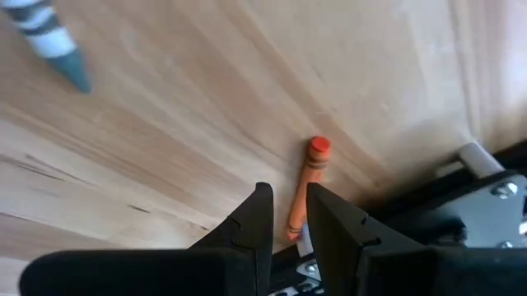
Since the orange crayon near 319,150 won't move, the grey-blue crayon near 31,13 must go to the right in the image to meet it.
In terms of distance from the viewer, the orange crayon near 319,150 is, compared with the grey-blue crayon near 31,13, farther.
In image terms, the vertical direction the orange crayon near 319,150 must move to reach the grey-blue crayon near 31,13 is up.
